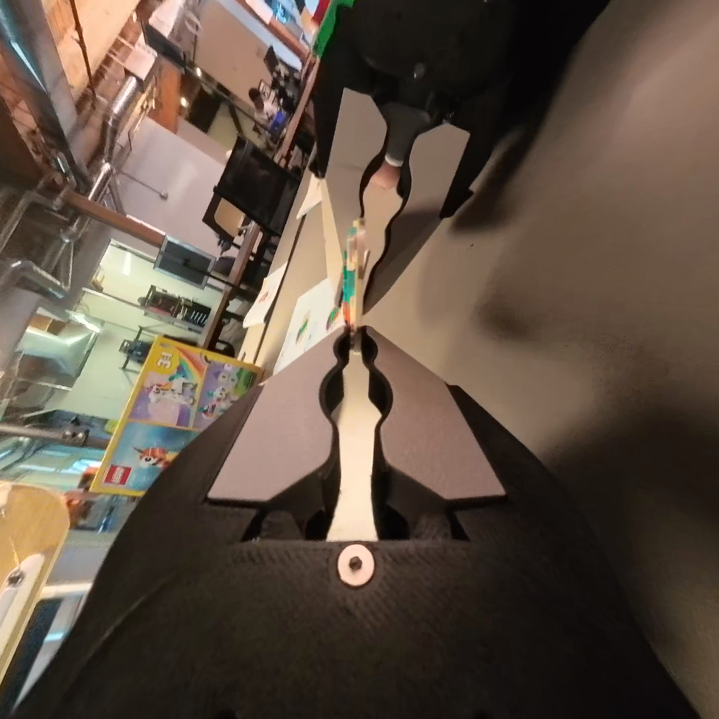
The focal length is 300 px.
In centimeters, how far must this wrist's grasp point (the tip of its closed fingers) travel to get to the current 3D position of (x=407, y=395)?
6.7

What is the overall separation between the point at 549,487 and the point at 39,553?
1.534 feet

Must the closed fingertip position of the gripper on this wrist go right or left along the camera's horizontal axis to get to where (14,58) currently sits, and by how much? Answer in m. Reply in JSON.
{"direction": "left", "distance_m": 2.884}

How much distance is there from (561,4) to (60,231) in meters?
5.826

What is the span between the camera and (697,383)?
0.084m

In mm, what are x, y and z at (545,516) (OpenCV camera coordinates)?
(38, 32, 61)

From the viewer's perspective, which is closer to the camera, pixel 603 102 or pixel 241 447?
pixel 241 447

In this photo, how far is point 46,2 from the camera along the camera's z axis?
3.020 meters

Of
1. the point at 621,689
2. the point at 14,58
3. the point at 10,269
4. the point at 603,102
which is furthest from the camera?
the point at 10,269

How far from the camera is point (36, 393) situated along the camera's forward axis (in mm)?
4798

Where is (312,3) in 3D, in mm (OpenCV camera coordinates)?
(-783, -5875, 4984)

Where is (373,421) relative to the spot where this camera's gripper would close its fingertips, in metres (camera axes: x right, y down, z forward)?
(0.009, 0.056, 0.045)

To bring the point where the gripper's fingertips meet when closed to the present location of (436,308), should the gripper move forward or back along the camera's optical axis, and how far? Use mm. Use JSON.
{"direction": "forward", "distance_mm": 33}

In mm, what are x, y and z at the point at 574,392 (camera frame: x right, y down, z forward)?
(77, 12, 108)

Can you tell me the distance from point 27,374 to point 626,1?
22.462 ft

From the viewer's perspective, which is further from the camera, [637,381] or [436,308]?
[436,308]

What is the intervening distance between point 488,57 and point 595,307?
12.4 centimetres

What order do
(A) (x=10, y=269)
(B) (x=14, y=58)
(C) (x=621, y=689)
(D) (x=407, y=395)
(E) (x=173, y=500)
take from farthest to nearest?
(A) (x=10, y=269), (B) (x=14, y=58), (D) (x=407, y=395), (E) (x=173, y=500), (C) (x=621, y=689)

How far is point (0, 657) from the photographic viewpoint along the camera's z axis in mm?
269

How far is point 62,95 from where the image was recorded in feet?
9.896

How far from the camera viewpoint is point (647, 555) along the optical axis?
8.1 centimetres

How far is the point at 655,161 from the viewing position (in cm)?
11.3

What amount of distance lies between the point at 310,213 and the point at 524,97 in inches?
17.51

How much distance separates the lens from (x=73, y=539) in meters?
3.818

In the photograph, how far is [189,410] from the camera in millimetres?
393

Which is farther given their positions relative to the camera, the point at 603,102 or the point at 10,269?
the point at 10,269

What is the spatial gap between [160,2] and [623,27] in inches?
319.26
